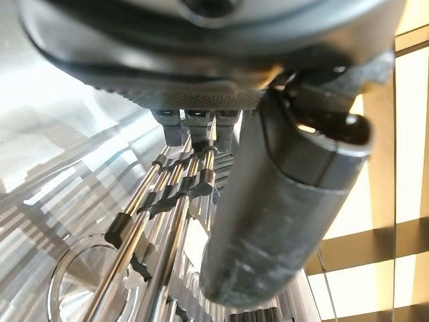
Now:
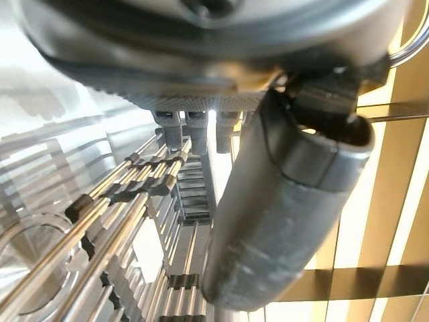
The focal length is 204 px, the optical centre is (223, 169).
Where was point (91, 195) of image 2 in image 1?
[128, 211]
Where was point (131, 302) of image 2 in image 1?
[198, 310]
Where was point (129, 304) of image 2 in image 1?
[197, 313]
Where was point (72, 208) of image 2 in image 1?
[111, 232]
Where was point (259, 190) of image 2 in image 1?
on the gripper
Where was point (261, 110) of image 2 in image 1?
on the gripper
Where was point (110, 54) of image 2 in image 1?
on the gripper
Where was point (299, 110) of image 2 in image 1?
on the gripper
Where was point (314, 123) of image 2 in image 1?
on the gripper
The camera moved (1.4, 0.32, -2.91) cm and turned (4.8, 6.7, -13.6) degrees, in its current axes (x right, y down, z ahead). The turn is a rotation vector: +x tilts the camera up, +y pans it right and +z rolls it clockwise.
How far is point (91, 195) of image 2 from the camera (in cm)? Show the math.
In image 1: (128, 211)
Lens distortion: small
With the camera's turn undone = (128, 211) rotated by (-4.8, -6.7, 13.6) degrees = (85, 204)
Parallax in y = 204 − 195 = 9 px, too small to triangulate
Depth by eye ≈ 18.3 cm
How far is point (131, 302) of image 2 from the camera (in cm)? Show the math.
In image 1: (198, 310)
Lens distortion: small
With the camera's turn undone = (198, 310) rotated by (-4.8, -6.7, 13.6) degrees = (133, 328)
Parallax in y = 328 − 302 = 26 px
Pixels from centre = 328 − 169 = 159 px
Depth = (focal length × move down − pixels from centre × move ahead) / parallax = (204 × 0.32 − 159 × (-2.91)) / 26 = (65.28 − (-462.69)) / 26 = 527.97 / 26 = 20.3 cm
